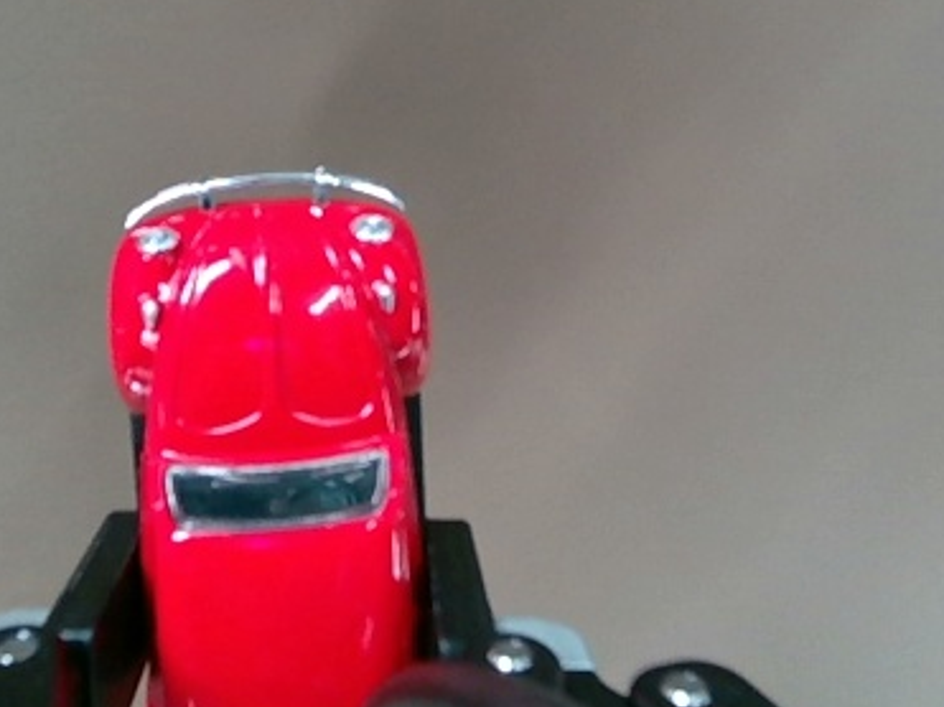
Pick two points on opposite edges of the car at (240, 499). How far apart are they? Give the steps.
True size ≈ 3.8 cm
Edges: (142, 506), (419, 487)
Apparent size = √((419 - 142)² + (506 - 487)²) = 278 px
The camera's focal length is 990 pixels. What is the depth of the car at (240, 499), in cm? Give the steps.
Distance = focal length × true size / apparent size = 990 × 3.8 / 278 = 13.5 cm
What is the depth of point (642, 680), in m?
0.111
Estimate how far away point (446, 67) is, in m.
0.251
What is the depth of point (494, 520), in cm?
28.0
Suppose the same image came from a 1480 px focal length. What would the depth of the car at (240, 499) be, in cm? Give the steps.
Distance = focal length × true size / apparent size = 1480 × 3.8 / 278 = 20.2 cm
